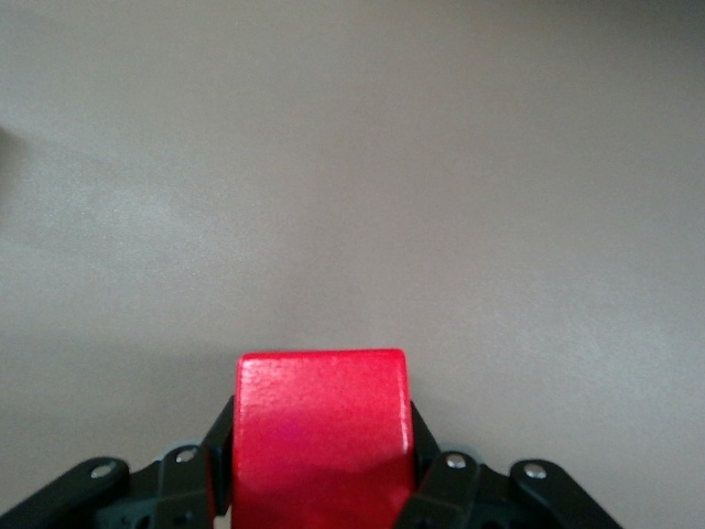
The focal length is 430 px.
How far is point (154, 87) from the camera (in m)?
0.228
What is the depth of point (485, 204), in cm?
24.2
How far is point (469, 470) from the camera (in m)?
0.109
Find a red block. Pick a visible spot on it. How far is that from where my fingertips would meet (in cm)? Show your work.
Where the fingertips would meet: at (327, 421), depth ~ 16.4 cm
Red block: at (324, 443), depth ~ 12.3 cm
Ahead = object depth - fingertip depth = 12.3 - 16.4 = -4.1 cm
Right of the fingertips ~ 0.2 cm
Down from the fingertips ~ -0.9 cm
Straight-line distance = sqrt(ahead**2 + right**2 + down**2) = sqrt((-4.1)**2 + 0.2**2 + (-0.9)**2) = 4.2 cm
